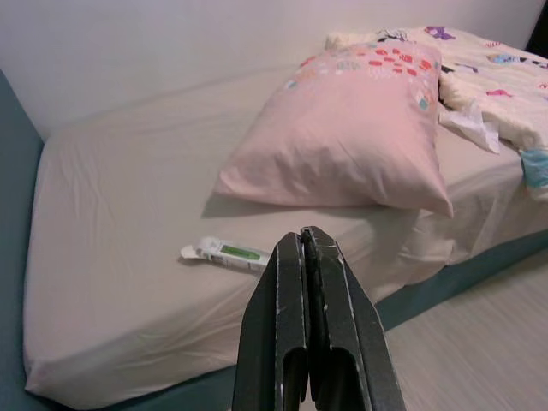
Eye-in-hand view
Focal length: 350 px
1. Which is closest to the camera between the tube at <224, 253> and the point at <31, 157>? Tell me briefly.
The tube at <224, 253>, by the look of it.
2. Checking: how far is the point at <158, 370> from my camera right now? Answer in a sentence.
That's 0.638 meters.
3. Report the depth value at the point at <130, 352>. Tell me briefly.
Approximately 0.594 meters.
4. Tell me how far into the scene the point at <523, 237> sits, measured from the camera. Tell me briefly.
Roughly 0.986 meters from the viewpoint.
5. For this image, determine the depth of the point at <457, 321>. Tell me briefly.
Somewhere near 0.978 meters.
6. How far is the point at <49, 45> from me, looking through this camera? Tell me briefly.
0.990 meters, roughly.
